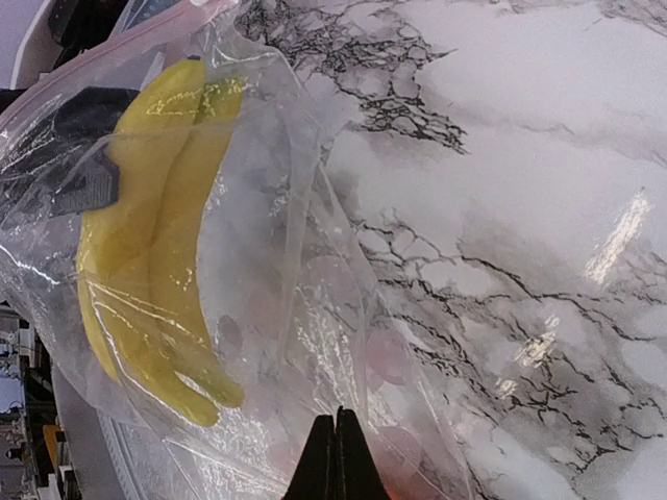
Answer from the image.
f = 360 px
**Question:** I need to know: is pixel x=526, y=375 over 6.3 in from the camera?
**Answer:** No

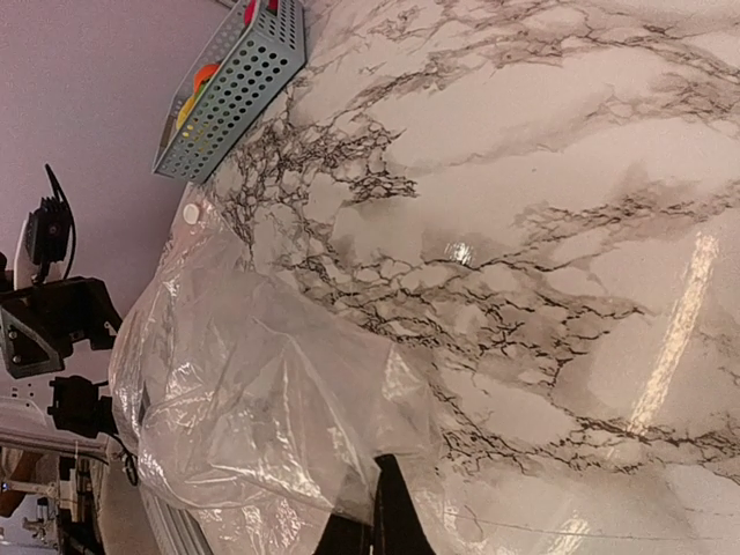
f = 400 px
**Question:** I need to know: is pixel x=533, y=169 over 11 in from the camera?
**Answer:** No

